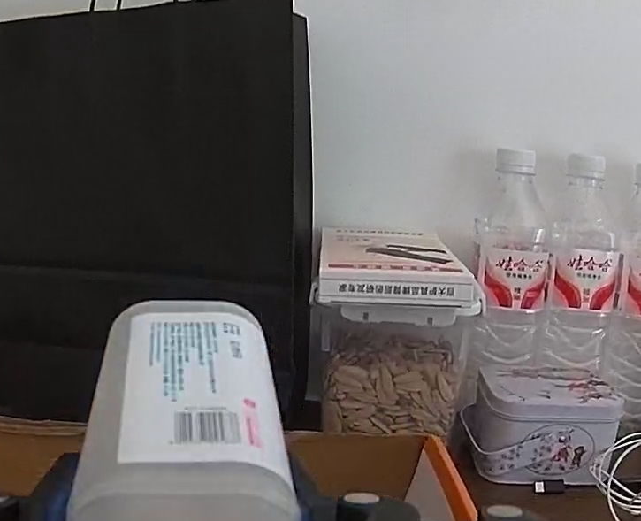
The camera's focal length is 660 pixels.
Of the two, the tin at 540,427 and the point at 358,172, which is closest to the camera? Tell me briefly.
The tin at 540,427 sits closer.

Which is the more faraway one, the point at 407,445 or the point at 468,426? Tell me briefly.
My answer is the point at 468,426.

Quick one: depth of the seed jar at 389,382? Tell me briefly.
Approximately 45.3 cm.

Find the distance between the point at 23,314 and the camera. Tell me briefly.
Roughly 48.9 cm.

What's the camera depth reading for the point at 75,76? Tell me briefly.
I'd estimate 46.1 cm.

